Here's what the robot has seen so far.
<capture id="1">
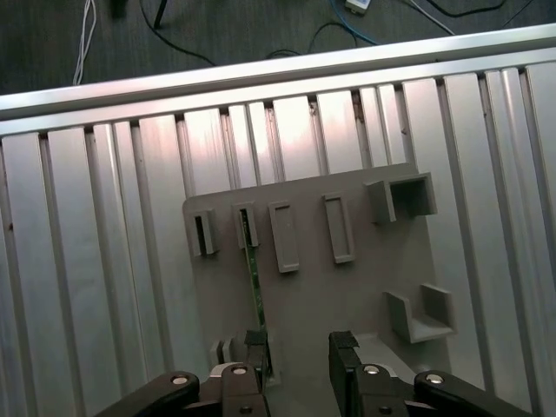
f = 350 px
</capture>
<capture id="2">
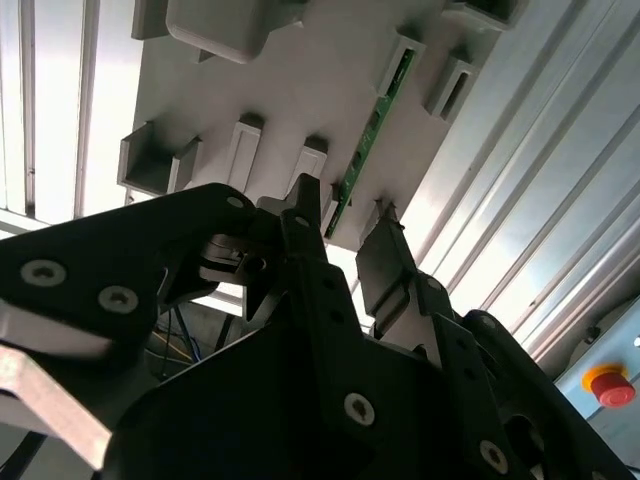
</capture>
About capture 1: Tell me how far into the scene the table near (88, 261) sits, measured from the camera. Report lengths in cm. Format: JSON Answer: {"result_cm": 29.6}
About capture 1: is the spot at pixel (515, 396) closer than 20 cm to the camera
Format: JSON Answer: {"result": false}
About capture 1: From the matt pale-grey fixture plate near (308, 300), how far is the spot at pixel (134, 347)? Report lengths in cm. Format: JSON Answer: {"result_cm": 15.6}
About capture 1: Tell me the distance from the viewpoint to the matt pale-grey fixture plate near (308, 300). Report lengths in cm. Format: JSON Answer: {"result_cm": 29.4}
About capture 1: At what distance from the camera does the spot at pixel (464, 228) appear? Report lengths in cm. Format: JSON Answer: {"result_cm": 31.0}
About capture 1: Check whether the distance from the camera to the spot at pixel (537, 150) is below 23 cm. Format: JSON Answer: {"result": false}
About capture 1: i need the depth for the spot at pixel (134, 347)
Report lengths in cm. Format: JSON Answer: {"result_cm": 29.5}
